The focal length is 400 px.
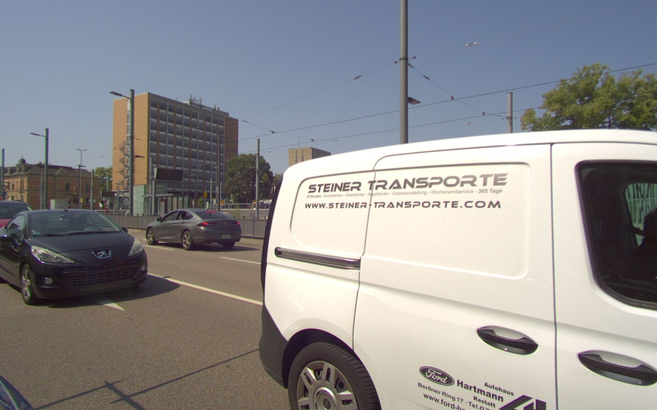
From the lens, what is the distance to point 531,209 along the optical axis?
166 centimetres

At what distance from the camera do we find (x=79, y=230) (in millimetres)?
7432

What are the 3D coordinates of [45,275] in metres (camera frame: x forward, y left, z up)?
(5.58, 4.03, -0.97)

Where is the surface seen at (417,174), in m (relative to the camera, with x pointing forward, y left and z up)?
(1.93, -0.43, 0.14)

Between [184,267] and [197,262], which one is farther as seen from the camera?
[197,262]

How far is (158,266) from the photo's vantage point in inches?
382

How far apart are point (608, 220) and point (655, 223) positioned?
14 cm

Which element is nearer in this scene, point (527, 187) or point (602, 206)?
point (602, 206)

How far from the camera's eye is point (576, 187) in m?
1.54

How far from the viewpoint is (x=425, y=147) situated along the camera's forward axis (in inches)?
80.6

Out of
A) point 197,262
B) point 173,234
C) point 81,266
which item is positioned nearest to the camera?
point 81,266

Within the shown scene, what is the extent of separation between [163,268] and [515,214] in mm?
9264

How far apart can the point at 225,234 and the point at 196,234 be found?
1.57 meters

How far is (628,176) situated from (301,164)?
1760mm

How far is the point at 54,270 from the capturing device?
5545mm

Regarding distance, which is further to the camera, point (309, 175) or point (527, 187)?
point (309, 175)

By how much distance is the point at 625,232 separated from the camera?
4.78 feet

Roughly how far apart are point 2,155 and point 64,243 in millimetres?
59932

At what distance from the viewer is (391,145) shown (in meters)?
2.20

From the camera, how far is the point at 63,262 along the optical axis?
5.92 m

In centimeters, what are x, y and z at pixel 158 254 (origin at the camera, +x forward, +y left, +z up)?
(1241, 537, -153)

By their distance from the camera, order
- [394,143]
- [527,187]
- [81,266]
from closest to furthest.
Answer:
[527,187] < [394,143] < [81,266]

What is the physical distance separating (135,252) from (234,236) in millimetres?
5980
